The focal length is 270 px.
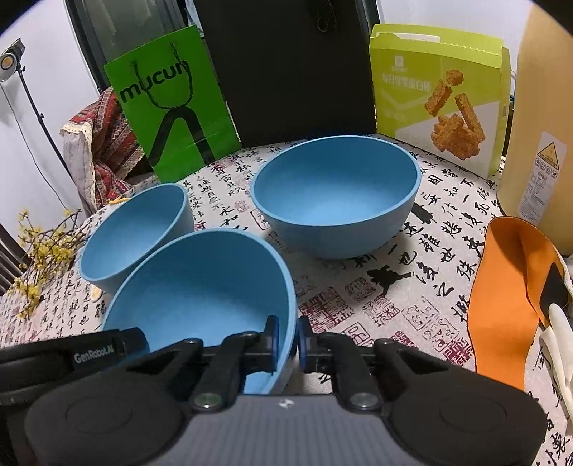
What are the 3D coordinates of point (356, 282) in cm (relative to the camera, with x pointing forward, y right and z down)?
(22.9, 6.0, 2.1)

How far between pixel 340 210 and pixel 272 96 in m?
0.270

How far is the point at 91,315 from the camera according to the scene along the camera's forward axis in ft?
0.928

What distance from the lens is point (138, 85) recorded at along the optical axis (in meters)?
0.329

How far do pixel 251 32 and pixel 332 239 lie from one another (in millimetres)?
386

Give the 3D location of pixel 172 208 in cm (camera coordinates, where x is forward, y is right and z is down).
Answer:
(30.8, -14.3, -6.3)

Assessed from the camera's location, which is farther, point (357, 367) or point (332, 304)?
point (332, 304)

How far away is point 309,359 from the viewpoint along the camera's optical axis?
93mm

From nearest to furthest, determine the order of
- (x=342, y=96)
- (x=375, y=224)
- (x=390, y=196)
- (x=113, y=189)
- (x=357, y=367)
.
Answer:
(x=357, y=367), (x=375, y=224), (x=390, y=196), (x=342, y=96), (x=113, y=189)

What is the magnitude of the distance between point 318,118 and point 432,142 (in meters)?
0.201

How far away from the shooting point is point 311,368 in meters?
0.094

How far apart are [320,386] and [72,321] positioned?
35.3 cm

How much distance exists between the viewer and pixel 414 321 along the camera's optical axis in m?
0.190

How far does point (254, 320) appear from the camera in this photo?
0.187 m

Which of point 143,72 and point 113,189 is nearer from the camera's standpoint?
point 143,72

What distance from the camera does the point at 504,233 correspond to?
0.623ft

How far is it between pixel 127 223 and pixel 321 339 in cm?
31.9

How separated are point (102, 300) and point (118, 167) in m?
0.808

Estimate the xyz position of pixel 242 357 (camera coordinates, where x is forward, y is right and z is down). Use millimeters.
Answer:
(83, -15, 33)

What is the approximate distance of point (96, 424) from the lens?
0.120 feet

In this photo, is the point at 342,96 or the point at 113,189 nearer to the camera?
the point at 342,96

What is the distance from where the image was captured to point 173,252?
184mm

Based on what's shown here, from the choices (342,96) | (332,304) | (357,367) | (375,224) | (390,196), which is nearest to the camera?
(357,367)
